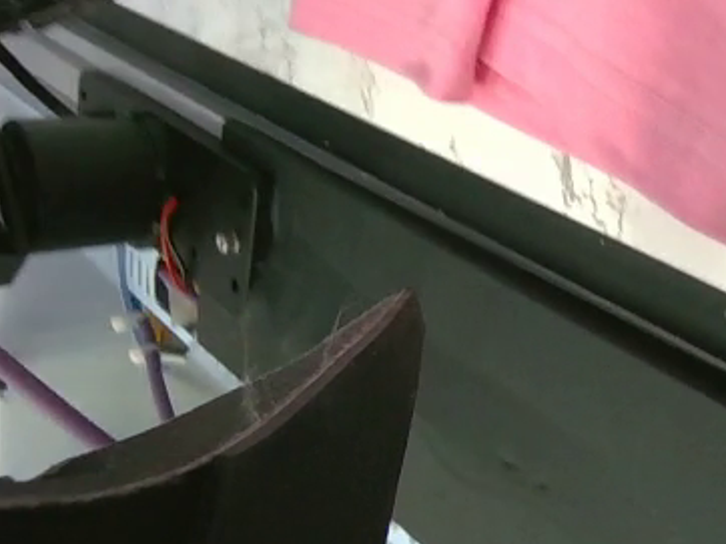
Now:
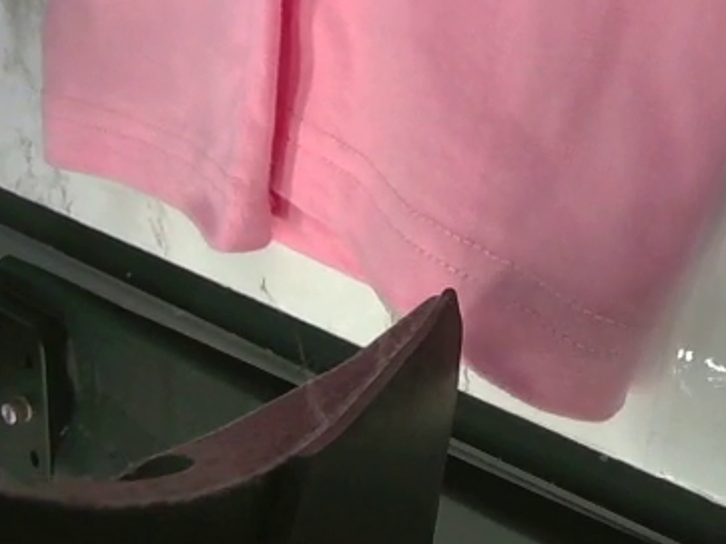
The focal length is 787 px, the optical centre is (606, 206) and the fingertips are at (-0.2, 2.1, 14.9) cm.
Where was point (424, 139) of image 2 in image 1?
[620, 8]
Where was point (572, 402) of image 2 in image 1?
[721, 226]
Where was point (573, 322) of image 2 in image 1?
out of view
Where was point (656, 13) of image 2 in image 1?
out of view
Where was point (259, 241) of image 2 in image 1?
[463, 96]
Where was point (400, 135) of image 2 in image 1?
[600, 5]
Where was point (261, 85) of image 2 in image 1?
out of view
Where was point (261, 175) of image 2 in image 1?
[475, 40]
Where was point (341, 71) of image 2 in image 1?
out of view
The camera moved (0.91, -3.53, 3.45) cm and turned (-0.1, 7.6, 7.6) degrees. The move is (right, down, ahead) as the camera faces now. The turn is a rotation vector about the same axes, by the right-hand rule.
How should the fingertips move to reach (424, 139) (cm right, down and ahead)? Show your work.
Match in image 1: (620, 8)
Lens distortion: small
Corrected for the turn = (620, 8) rotated by (0.1, -7.6, -7.6) degrees = (489, 12)
Parallax in y = 12 − 139 = -127 px
Pixels from centre = 12 − 206 = -194 px
Depth = (focal length × move down − pixels from centre × move ahead) ÷ parallax = (787 × (-3.53) − (-194) × 3.45) ÷ (-127) = (-2778.11 − (-669.3)) ÷ (-127) = -2108.81 ÷ (-127) = 16.6 cm
Right of the camera = (x − centre x) × depth ÷ focal length = (424 − 606) × 16.6 ÷ 787 = -3.8 cm
Down from the camera = (y − centre y) × depth ÷ focal length = (139 − 206) × 16.6 ÷ 787 = -1.4 cm
Offset = (right, down, depth) − fingertips = (-3.8, -1.4, 16.6) − (-0.2, 2.1, 14.9) = (-3.6, -3.5, 1.7) cm
Would the fingertips close on that exact spot? no
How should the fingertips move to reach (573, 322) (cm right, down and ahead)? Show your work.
Match in image 1: out of view, so can't triangulate
Depth ≈ 16.1 cm
Right of the camera = (x − centre x) × depth ÷ focal length = (573 − 606) × 16.1 ÷ 787 = -0.7 cm
Down from the camera = (y − centre y) × depth ÷ focal length = (322 − 206) × 16.1 ÷ 787 = 2.4 cm
Offset = (right, down, depth) − fingertips = (-0.7, 2.4, 16.1) − (-0.2, 2.1, 14.9) = (-0.5, 0.3, 1.2) cm
Would the fingertips close on that exact spot? maybe
